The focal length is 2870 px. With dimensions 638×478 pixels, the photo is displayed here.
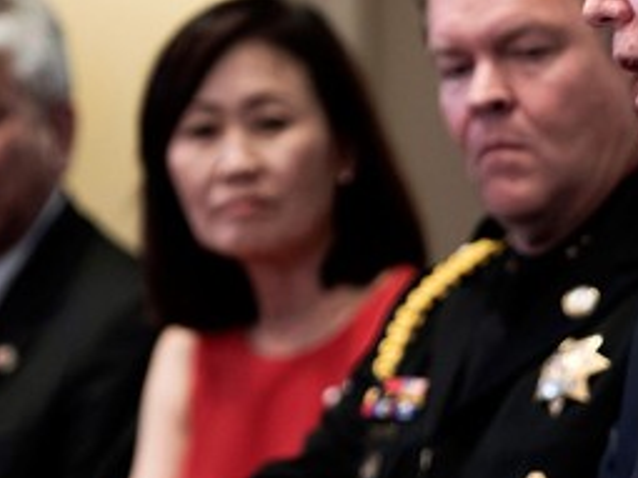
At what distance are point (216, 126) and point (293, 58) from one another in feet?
0.55

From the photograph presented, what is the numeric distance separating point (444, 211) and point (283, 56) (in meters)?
1.77

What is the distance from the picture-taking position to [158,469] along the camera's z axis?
14.9 ft

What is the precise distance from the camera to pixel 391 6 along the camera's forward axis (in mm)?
6280

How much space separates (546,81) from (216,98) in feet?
2.88

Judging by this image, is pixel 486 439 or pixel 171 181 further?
pixel 171 181

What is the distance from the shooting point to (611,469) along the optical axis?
3230mm

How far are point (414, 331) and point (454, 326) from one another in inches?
6.1

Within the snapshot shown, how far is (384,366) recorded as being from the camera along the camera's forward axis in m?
3.93

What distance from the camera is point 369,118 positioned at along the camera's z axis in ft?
15.0

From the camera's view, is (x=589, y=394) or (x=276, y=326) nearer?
(x=589, y=394)

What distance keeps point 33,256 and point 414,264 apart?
809mm

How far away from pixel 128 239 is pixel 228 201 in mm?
2292

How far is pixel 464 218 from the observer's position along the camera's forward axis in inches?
248

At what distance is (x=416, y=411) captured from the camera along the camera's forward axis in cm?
380

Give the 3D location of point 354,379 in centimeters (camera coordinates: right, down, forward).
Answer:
(5, 20, 401)

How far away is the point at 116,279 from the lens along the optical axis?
500cm

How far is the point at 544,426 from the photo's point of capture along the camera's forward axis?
3480 mm

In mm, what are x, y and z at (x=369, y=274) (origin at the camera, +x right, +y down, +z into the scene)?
(80, 56, 4581)

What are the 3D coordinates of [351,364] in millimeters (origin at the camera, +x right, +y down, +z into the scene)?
(50, 194, 4452)
